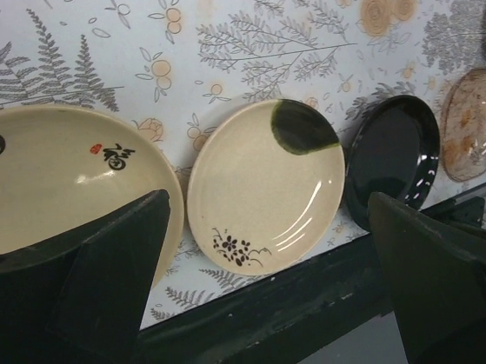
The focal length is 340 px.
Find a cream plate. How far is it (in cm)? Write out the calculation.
Location: (265, 188)
Endpoints: (225, 268), (306, 106)
Size in pixels = sqrt((306 - 225)**2 + (268 - 106)**2) = 181 px
Actual size ~ 14.8 cm
Depth = focal length * actual size / size in pixels = 340 * 14.8 / 181 = 27.8 cm
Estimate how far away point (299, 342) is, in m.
0.366
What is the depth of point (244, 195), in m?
0.286
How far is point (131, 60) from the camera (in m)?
0.221
